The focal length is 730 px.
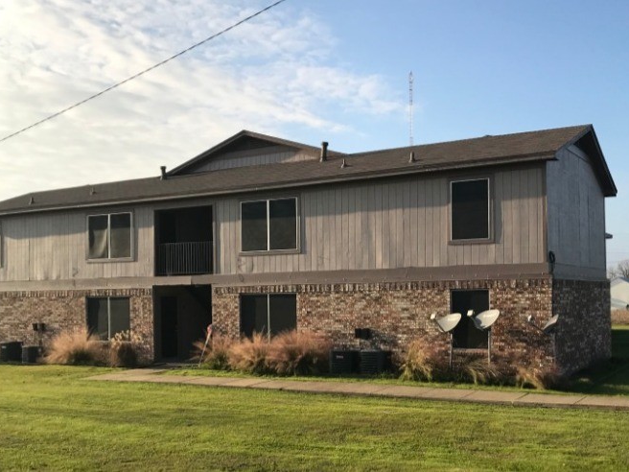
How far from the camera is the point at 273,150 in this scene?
23.3 meters

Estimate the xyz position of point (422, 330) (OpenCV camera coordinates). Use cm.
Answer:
(256, 224, 1725)

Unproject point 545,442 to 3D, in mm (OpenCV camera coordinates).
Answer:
(3027, 2713, 9580)

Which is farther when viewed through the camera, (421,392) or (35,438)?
(421,392)

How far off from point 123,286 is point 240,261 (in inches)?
176

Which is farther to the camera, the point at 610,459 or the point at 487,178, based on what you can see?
the point at 487,178

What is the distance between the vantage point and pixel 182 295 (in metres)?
23.4

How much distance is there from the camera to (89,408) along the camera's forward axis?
43.0ft

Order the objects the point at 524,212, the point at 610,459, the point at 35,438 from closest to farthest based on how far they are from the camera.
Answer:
the point at 610,459 → the point at 35,438 → the point at 524,212

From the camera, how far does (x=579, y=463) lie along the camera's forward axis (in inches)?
331

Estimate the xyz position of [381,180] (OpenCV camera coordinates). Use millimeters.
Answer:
(1668, -1380, 18211)

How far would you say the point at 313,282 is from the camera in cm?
1911

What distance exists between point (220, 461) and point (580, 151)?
46.7 ft

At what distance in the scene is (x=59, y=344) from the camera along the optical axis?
73.4ft

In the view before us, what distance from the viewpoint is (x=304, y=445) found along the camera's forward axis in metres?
9.53

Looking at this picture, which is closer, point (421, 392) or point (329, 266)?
point (421, 392)

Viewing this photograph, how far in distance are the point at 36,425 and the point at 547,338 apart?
10.3 metres

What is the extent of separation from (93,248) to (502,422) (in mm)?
16070

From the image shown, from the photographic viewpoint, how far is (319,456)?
894 centimetres

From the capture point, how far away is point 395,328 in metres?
17.7

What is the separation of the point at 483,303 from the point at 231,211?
7.76m

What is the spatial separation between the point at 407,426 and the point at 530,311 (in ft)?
20.3

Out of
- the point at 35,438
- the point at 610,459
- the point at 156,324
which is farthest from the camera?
the point at 156,324
